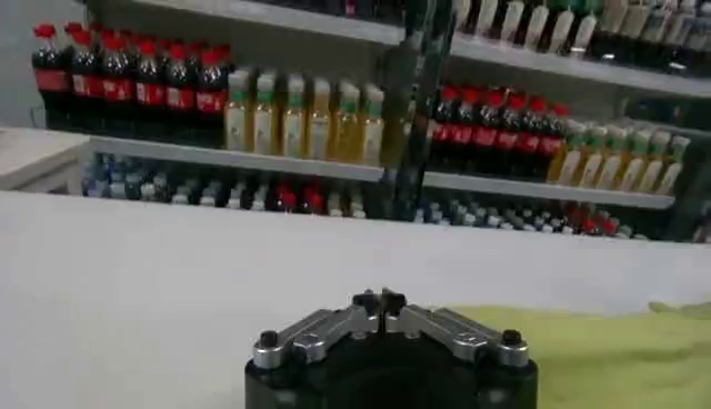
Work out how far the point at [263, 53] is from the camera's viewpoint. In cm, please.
114.9 centimeters
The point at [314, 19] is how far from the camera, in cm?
86.2 centimeters
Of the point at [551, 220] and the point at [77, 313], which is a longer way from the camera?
the point at [551, 220]
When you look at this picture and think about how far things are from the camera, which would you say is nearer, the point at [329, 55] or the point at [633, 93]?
the point at [329, 55]
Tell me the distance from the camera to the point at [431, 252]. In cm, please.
46.3 centimeters
